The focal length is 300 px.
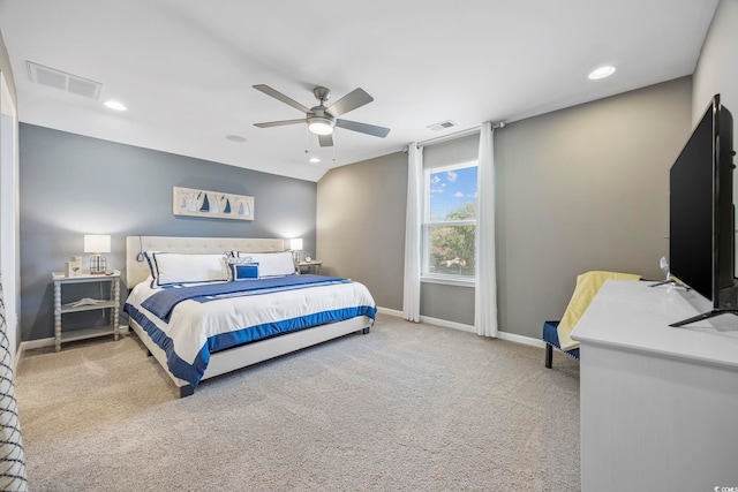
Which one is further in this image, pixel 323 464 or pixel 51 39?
pixel 51 39

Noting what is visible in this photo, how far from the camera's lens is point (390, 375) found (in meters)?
2.65

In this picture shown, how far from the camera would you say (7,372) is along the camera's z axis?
107 cm

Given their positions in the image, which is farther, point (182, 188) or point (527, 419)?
point (182, 188)

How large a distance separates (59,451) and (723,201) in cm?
330

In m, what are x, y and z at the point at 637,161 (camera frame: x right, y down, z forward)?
(2.47, -0.78, 2.75)

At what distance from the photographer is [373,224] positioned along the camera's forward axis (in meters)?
5.00

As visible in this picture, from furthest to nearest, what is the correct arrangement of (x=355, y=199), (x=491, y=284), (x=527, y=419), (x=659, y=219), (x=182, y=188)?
(x=355, y=199)
(x=182, y=188)
(x=491, y=284)
(x=659, y=219)
(x=527, y=419)

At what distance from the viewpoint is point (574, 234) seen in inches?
122

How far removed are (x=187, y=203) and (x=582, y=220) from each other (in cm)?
501

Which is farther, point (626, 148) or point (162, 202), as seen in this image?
point (162, 202)

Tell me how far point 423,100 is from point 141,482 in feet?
11.5

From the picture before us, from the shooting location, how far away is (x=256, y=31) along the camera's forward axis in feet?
6.72

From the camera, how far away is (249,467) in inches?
62.1

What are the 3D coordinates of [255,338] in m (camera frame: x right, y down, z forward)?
(-1.01, 0.82, 2.66)

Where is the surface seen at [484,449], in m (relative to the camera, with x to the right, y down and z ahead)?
(0.67, 1.18, 1.72)

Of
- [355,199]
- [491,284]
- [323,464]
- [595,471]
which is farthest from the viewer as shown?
[355,199]

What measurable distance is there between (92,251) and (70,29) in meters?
2.36

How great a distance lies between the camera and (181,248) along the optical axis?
4262 millimetres

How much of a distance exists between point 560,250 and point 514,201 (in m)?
0.74

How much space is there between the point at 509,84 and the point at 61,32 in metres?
3.44

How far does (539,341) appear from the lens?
3326mm

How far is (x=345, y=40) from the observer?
2.14 metres
